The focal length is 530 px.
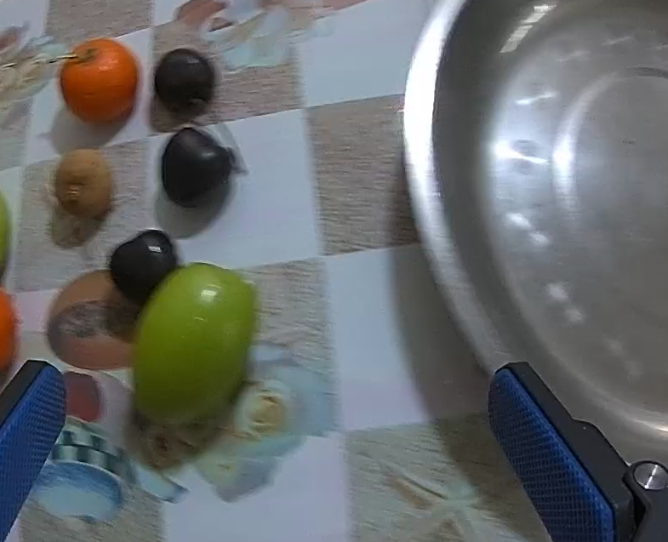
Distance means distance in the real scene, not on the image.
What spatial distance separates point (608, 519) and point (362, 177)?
14.5cm

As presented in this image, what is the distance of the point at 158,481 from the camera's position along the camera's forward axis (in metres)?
0.167

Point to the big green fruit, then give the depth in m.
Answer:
(194, 339), 0.146 m

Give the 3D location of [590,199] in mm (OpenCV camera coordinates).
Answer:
(97, -24, 178)

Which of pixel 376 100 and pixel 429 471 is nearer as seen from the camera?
pixel 429 471

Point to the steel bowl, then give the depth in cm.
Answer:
(650, 179), 17.7 cm

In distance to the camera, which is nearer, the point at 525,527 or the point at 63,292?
the point at 525,527

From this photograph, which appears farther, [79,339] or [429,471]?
[79,339]

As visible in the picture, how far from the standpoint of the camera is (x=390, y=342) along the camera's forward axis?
0.173 meters

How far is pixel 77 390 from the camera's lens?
0.580 ft

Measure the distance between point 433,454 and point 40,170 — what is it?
0.647ft

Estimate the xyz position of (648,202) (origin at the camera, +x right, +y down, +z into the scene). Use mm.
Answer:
(123, -23, 175)

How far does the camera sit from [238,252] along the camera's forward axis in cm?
18.5

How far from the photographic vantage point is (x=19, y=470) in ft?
0.266

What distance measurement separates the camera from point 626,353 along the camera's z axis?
163 millimetres

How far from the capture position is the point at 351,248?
0.596ft

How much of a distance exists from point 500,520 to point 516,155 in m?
0.129

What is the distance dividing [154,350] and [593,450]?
118mm

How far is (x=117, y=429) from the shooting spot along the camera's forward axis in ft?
0.564
